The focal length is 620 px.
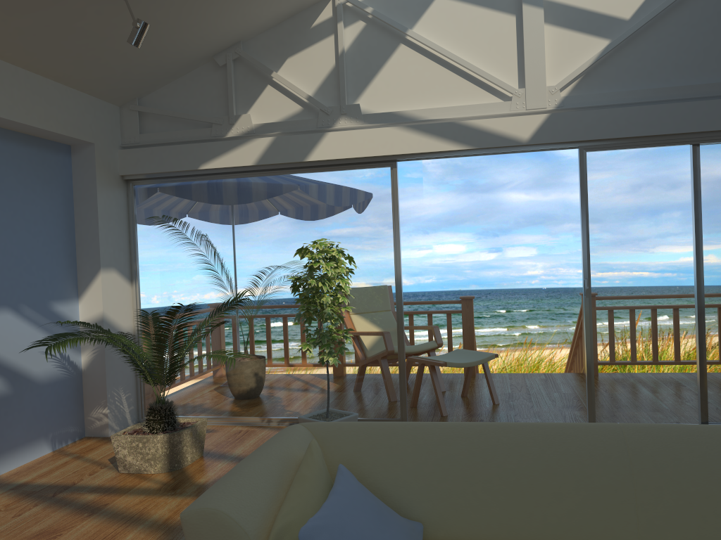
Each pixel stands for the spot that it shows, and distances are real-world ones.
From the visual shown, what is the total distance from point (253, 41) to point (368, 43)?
2.95ft

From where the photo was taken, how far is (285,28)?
187 inches

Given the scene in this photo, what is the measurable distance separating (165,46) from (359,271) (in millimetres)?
2108

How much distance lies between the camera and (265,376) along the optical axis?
4.87 m

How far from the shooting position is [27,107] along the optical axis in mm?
3970

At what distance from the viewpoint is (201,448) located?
411cm

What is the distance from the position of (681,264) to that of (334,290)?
2344 mm

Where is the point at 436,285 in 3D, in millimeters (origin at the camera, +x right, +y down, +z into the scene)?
(1336, 280, 11018)

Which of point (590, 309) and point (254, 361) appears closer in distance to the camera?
point (590, 309)

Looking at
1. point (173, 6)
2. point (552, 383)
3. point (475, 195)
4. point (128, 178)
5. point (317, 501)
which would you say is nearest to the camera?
point (317, 501)

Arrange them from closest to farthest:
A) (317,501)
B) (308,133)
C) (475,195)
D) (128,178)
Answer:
(317,501)
(308,133)
(128,178)
(475,195)

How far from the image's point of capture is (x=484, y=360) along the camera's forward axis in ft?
16.7

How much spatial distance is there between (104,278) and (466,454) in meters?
3.50

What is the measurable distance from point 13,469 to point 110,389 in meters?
0.87

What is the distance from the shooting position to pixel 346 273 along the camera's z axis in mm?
4362

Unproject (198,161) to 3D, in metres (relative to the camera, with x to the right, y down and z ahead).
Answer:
(-1.25, -0.84, 4.80)

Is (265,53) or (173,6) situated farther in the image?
(265,53)

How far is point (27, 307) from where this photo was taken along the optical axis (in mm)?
4181

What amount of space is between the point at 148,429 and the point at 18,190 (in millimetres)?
1809

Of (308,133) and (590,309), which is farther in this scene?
(308,133)

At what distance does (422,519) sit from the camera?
2.06 m

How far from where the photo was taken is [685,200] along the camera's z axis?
165 inches

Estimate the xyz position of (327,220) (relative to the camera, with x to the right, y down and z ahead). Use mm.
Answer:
(-248, -376, 4733)
